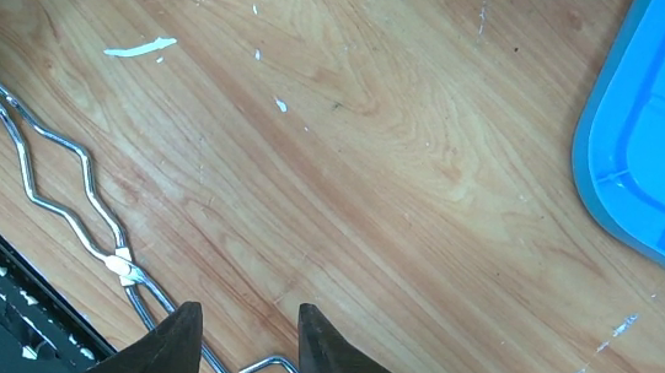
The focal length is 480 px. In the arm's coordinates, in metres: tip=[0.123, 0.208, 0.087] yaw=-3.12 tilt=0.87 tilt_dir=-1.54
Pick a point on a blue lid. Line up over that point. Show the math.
Blue lid: at (621, 133)
Going straight down, the gripper lands at: (256, 295)
Error right in the image ~ 0.165 m
Error up in the image ~ 0.073 m
Image right, in the arm's axes = (cos(yaw), sin(yaw)) = (cos(-3.12), sin(-3.12)) = (-1.000, -0.022)
Image up, in the arm's axes = (-sin(yaw), cos(yaw)) = (0.022, -1.000)
Move = error right * image right + error up * image up = 0.165 * (-1.000, -0.022) + 0.073 * (0.022, -1.000) = (-0.163, -0.077) m
New position = tip + move = (0.123, 0.208) + (-0.163, -0.077) = (-0.040, 0.131) m
Length of the move = sqrt((-0.163)**2 + (-0.077)**2) = 0.180 m
Already lined up (within 0.02 m)? 0.180 >= 0.02, so no
